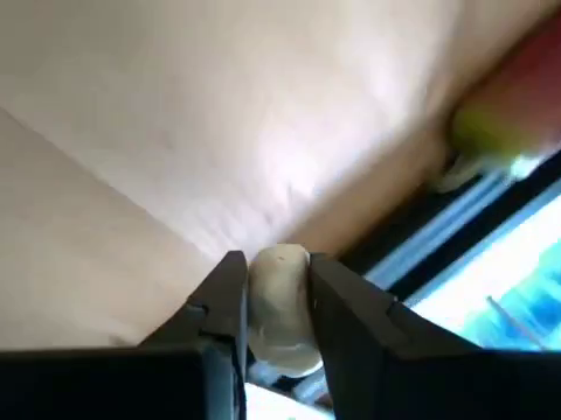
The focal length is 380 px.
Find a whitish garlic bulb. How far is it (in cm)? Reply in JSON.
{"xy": [277, 306], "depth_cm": 9.9}
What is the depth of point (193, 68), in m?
0.11
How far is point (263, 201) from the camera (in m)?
0.15
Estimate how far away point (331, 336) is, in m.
0.08
